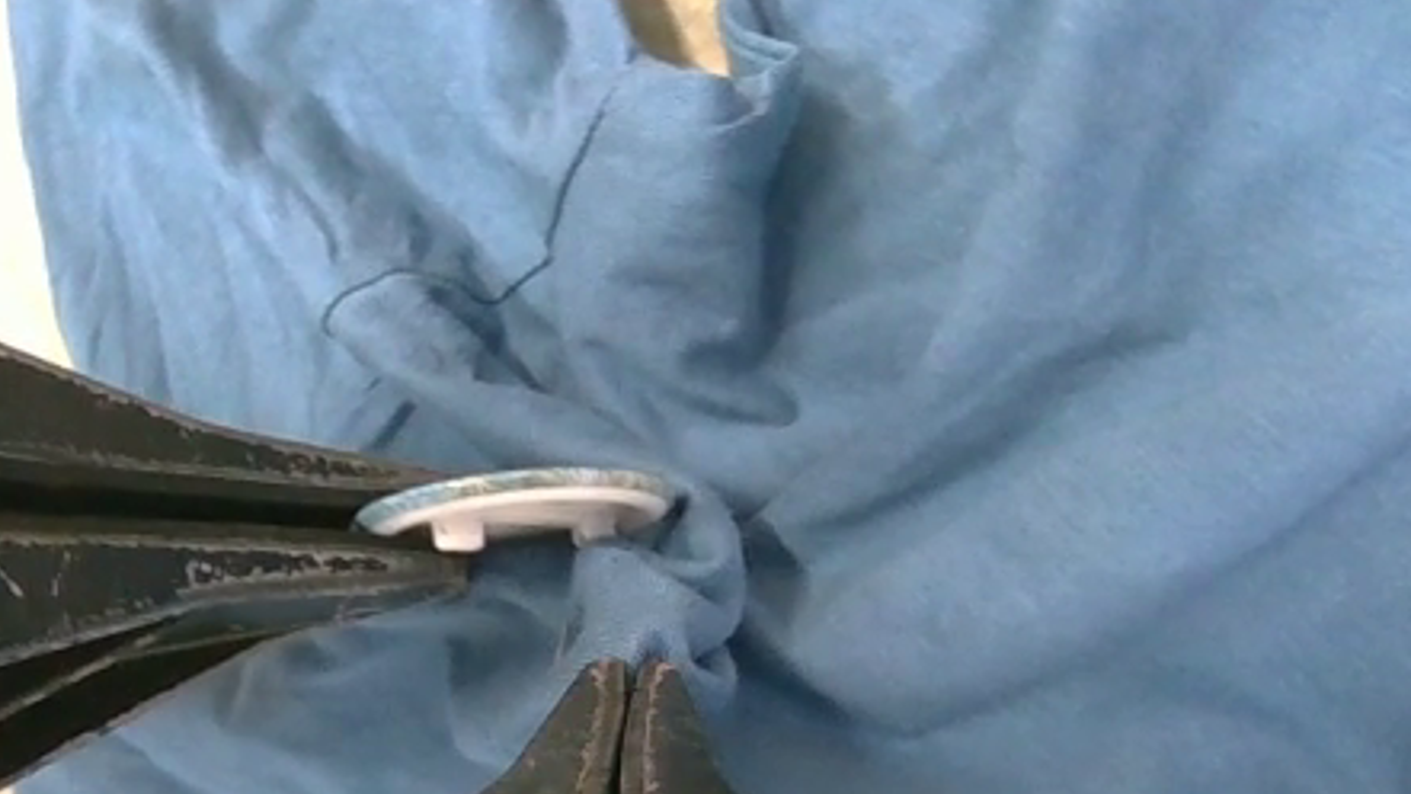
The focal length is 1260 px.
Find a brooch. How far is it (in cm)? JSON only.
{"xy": [523, 504], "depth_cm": 16.2}
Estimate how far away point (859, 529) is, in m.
0.182
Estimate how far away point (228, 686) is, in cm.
21.8
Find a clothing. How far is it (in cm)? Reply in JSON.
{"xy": [1131, 260], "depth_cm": 16.8}
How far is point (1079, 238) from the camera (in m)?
0.165
